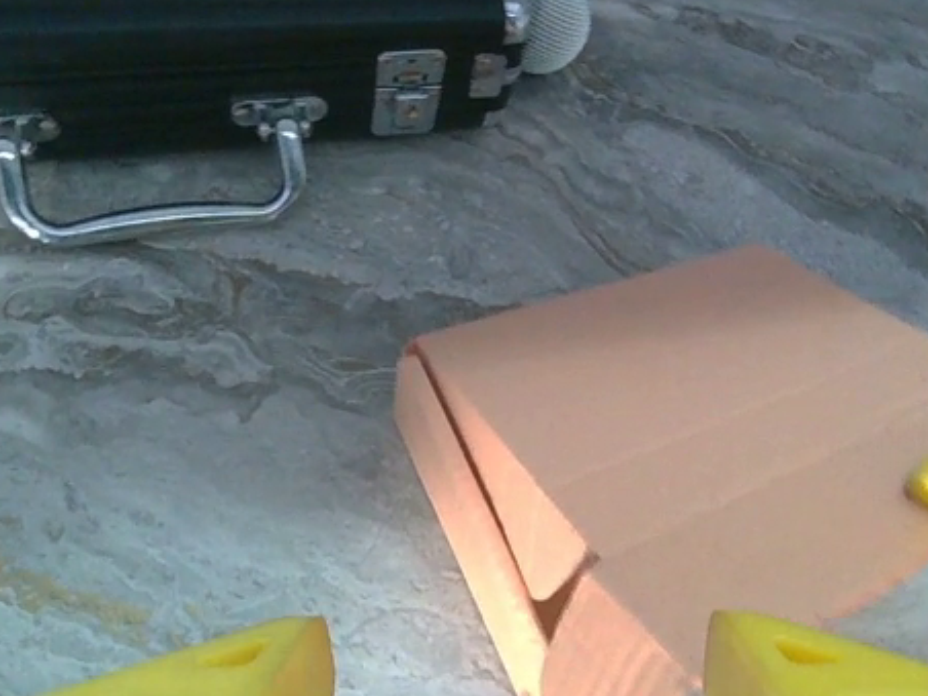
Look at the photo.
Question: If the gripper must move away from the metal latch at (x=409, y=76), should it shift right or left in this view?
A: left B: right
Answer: B

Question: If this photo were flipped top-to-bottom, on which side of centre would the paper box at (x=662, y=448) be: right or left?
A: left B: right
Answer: B

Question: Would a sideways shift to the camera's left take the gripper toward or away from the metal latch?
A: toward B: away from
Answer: A

